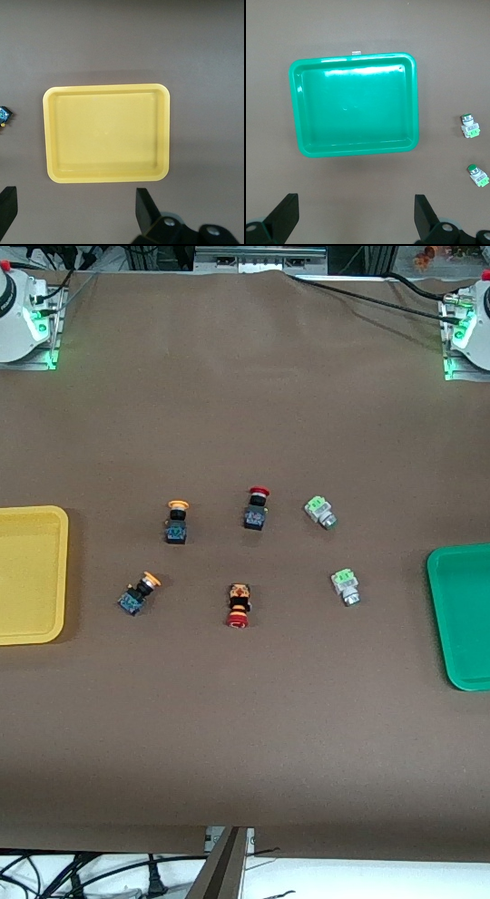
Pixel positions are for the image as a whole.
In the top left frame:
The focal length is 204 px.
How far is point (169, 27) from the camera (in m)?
0.536
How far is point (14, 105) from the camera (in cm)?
57.1
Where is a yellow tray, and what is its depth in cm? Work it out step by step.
Location: (106, 134)
Endpoints: (45, 135), (169, 132)
Size in pixels = √((169 − 45)² + (135 − 132)²) = 124 px
Physical size ≈ 33.5 cm
Distance = focal length × physical size ÷ size in pixels = 204 × 33.5 ÷ 124 = 55.1 cm
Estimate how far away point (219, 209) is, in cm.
59.1
